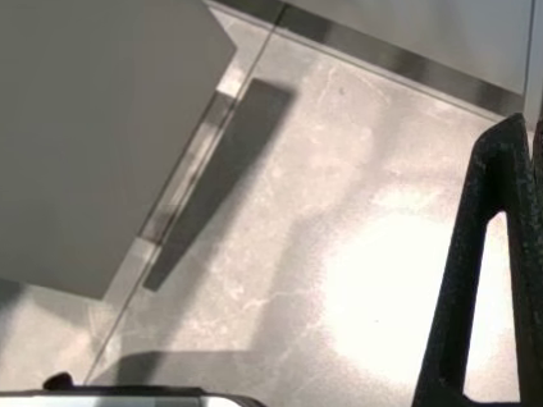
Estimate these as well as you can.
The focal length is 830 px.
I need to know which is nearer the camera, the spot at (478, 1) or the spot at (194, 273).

the spot at (478, 1)

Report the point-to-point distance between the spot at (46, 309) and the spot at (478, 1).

22.6 inches

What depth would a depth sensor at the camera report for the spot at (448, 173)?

34.4 inches

